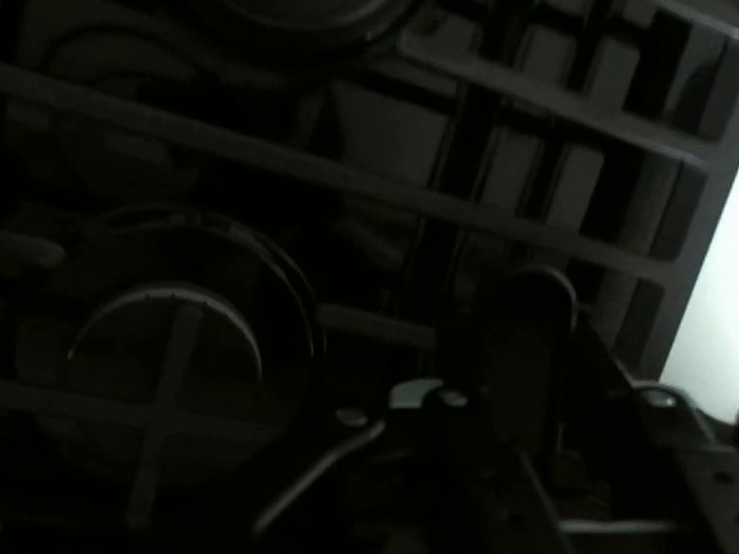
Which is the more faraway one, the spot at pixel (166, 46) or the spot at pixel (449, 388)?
The spot at pixel (166, 46).
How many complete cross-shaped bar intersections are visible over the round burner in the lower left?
There is one cross-shaped intersection over that burner.
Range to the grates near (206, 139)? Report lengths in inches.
9.1 in.
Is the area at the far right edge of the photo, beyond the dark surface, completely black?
No, the area at the far right edge is bright and whitish.
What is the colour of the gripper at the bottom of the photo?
Black or very dark grey.
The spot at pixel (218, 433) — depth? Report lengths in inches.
10.2 in.
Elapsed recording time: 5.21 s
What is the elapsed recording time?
5.21 s
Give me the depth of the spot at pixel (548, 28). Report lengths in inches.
10.5 in.
